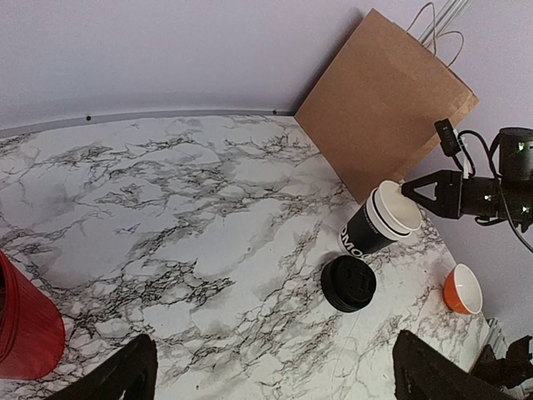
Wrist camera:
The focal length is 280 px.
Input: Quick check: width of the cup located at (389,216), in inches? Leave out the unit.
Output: 2.8
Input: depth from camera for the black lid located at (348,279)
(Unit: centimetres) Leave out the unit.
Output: 39.6
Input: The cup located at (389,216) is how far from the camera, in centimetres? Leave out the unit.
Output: 36.8
